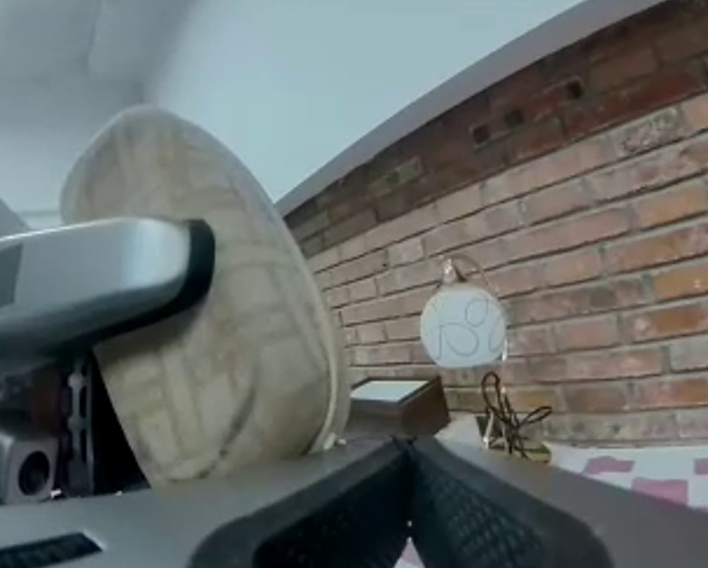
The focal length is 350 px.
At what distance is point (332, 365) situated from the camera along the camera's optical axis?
105 mm

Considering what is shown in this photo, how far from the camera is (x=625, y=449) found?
1.511 feet

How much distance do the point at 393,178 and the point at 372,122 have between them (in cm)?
18.5

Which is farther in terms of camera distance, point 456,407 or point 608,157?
point 456,407

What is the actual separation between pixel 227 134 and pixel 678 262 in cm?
134.2

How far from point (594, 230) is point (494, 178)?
0.699ft

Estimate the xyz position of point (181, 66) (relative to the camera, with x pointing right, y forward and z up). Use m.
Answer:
(-0.966, 1.666, 1.138)

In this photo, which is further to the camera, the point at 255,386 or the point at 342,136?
the point at 342,136

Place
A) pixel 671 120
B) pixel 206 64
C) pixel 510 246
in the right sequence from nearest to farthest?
pixel 671 120 → pixel 510 246 → pixel 206 64

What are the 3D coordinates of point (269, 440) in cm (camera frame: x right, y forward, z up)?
(-2.3, 9.0, -4.1)

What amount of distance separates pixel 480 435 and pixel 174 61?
2351mm

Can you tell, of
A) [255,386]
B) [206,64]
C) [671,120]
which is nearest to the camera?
[255,386]

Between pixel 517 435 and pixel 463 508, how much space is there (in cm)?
53.7

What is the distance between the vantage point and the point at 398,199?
808 mm

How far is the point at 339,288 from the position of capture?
102.9 centimetres

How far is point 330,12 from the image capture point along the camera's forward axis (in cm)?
70.1

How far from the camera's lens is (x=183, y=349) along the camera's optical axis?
0.324 feet

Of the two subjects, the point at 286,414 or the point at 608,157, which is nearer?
the point at 286,414

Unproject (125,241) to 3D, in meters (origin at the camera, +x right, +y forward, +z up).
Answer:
(-0.063, 0.091, 0.011)

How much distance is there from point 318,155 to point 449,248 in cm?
37.1

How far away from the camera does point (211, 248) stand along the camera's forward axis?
100mm

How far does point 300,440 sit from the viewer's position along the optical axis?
0.094 meters

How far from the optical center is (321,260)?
108.9 cm
